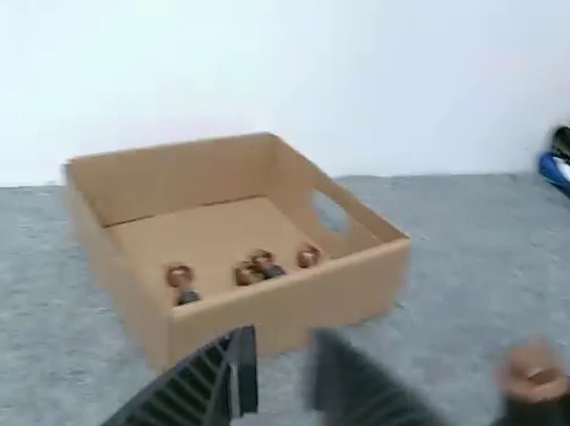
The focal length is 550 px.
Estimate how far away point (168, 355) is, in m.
0.313
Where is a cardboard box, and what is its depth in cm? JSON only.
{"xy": [199, 205], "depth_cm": 50.0}
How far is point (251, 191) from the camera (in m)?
0.526
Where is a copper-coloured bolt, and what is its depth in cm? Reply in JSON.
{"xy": [179, 276], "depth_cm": 39.9}
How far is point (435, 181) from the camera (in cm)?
64.0
